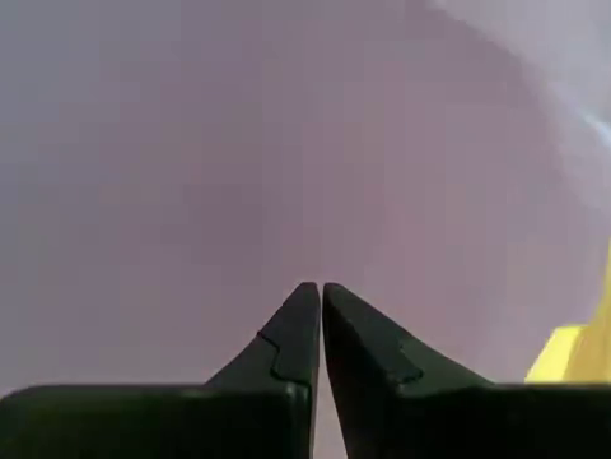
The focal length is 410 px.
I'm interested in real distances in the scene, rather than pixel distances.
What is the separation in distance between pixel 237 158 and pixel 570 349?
15.6cm

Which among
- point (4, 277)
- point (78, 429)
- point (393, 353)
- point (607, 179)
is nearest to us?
point (78, 429)

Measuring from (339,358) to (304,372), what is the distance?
26mm

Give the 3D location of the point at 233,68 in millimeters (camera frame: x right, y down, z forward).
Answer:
(-21, -48, 121)

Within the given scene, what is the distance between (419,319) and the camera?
5.80 inches

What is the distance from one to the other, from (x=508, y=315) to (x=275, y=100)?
118 millimetres

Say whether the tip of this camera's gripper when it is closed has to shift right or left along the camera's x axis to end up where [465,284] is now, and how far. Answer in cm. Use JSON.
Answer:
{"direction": "right", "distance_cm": 5.3}

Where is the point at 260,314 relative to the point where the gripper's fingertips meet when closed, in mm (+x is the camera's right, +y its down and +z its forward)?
(-19, 6, 18)

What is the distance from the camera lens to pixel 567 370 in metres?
0.17

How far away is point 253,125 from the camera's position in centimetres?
12.4

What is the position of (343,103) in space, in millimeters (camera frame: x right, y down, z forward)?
(12, -40, 133)

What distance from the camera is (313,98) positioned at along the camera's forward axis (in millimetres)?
130

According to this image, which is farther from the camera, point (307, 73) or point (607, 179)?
point (607, 179)

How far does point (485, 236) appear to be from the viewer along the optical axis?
154 millimetres

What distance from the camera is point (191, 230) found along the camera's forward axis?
120mm

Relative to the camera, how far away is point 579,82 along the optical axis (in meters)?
0.17

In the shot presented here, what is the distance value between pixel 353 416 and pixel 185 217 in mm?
72

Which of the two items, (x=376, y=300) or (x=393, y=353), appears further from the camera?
(x=376, y=300)

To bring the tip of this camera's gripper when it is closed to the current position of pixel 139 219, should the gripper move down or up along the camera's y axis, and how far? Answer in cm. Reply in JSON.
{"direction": "up", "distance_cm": 2.3}

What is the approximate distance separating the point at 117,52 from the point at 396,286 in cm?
11.2

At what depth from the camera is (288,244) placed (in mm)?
130

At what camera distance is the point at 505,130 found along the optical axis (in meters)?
0.15

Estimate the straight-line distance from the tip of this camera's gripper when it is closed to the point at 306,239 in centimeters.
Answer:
2.8

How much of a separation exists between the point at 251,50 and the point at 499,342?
137 millimetres

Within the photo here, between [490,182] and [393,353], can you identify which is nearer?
[393,353]

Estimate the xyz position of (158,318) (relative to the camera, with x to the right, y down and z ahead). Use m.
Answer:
(-0.043, 0.026, 0.118)

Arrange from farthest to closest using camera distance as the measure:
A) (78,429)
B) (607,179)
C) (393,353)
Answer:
(607,179), (393,353), (78,429)
